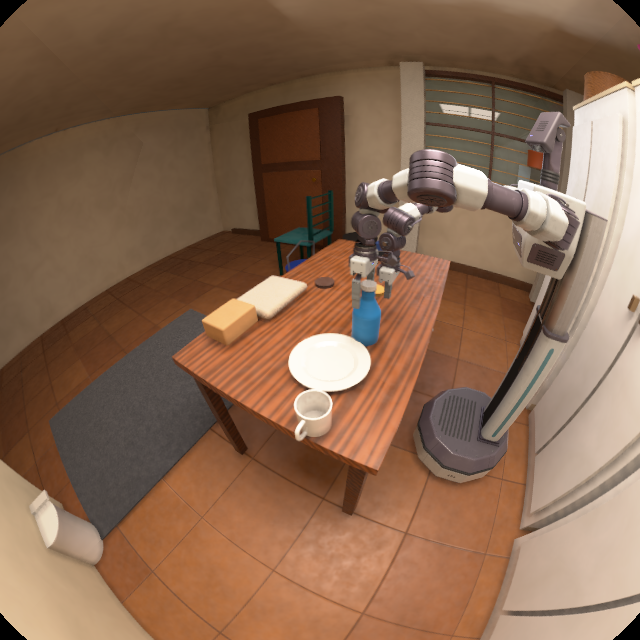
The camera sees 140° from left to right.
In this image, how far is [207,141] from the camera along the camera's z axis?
396.2 cm

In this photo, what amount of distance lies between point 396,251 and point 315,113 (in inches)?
118.74

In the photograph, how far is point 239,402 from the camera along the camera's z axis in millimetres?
710

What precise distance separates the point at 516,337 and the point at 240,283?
9.977 feet

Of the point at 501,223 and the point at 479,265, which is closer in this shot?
the point at 501,223

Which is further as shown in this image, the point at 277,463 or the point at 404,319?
the point at 277,463

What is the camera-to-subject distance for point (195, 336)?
216.5 centimetres

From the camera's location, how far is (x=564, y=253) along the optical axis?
487 mm

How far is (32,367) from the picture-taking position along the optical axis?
1747 millimetres

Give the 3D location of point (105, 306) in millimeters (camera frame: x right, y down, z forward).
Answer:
(-2991, -188, 2787)

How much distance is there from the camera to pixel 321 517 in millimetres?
1007

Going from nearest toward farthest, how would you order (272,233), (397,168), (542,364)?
(542,364)
(397,168)
(272,233)

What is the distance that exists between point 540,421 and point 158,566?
2.215m

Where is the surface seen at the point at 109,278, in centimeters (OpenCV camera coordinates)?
(-341.6, -67.3, 324.7)

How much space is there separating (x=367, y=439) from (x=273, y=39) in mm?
3097

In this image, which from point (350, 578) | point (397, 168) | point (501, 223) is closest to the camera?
point (350, 578)

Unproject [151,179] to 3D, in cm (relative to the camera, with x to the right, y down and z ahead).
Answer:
(-285.2, -237.8, 333.7)

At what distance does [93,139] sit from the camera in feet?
7.023

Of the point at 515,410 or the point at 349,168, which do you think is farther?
the point at 349,168

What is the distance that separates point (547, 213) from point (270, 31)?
262.2 centimetres

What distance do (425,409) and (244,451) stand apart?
102.7 cm

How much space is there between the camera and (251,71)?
7.165 feet

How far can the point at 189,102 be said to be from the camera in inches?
114.36
